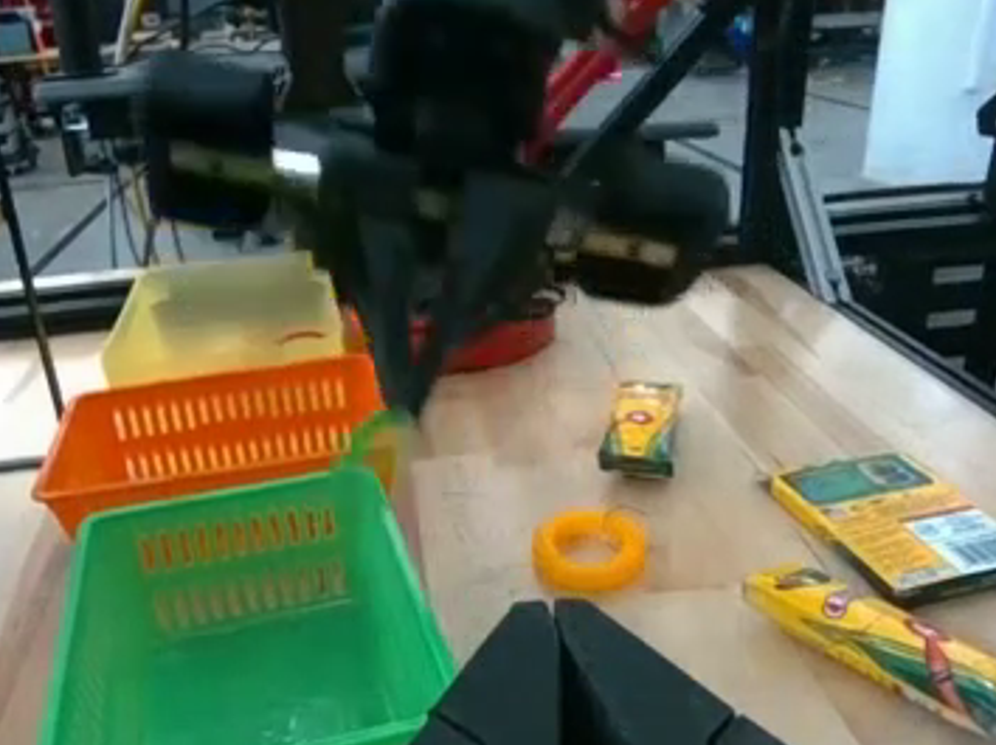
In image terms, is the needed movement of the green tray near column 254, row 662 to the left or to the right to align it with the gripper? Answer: Right
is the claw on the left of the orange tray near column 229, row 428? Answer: No
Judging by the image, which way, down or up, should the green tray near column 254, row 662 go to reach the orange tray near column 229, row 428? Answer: Up
